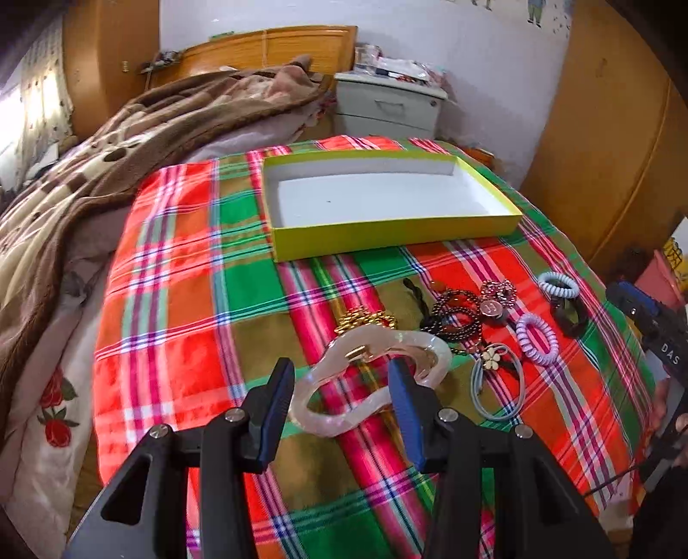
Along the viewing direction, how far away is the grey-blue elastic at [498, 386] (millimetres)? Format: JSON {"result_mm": 156}
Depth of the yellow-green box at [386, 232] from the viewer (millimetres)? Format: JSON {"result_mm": 218}
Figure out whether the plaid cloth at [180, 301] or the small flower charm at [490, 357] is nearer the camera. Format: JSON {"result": "small flower charm"}
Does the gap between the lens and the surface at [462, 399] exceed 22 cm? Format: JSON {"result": false}
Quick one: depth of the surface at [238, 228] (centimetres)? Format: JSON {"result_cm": 24.0}
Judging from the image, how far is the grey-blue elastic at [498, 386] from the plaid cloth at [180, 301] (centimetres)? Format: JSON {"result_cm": 24.6}
